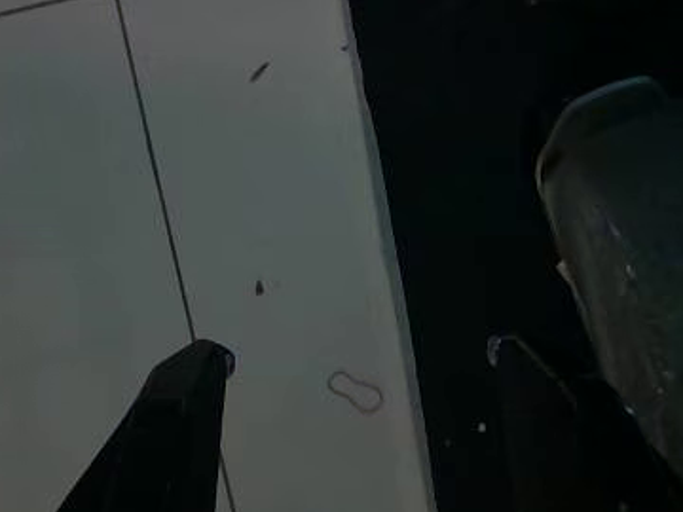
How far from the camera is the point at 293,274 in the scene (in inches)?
25.64

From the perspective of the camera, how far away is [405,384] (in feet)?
2.197

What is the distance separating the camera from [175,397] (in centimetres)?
9.0

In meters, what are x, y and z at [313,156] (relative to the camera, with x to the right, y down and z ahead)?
(-0.023, -0.081, 0.621)

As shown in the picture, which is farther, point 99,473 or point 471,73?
point 471,73

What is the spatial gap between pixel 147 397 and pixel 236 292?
575mm

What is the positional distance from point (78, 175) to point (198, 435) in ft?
1.971

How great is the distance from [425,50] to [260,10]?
0.129 metres

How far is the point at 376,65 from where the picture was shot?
23.40 inches

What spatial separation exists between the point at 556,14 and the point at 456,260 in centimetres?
19.9

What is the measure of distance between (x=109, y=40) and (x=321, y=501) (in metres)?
0.445

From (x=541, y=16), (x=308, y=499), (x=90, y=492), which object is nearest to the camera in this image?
(x=90, y=492)

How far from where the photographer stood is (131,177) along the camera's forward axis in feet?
2.107

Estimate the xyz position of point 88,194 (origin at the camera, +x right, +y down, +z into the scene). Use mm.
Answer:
(-215, -53, 650)

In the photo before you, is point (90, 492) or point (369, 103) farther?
point (369, 103)

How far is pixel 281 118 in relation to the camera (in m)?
0.615

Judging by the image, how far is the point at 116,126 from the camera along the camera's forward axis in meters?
0.630

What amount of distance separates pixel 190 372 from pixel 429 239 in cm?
54.0

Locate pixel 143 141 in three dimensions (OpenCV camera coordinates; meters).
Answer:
(-0.163, -0.095, 0.632)

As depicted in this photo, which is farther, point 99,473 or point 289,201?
point 289,201

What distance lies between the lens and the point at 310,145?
24.36 inches

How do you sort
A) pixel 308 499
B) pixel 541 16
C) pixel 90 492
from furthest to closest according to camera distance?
pixel 308 499 → pixel 541 16 → pixel 90 492

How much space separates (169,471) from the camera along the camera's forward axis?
0.079 metres
